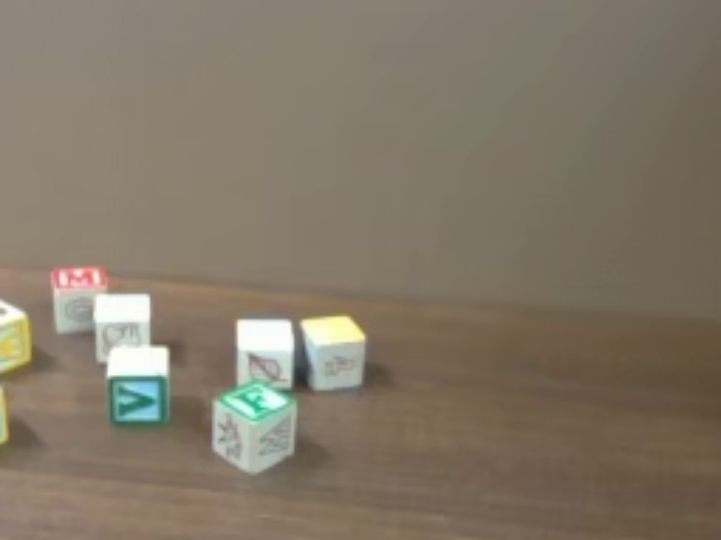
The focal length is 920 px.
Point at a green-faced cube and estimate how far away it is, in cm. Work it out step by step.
Pixel: (255, 411)
Endpoints: (254, 383), (254, 470)
Size in the image = 470 - 383 = 87 px
True size ≈ 4.2 cm
Distance from the camera = focal length * true size / size in the image = 920 * 4.2 / 87 = 44.4 cm
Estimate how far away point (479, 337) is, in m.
0.59
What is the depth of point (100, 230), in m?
0.63
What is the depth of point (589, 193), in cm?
61.1
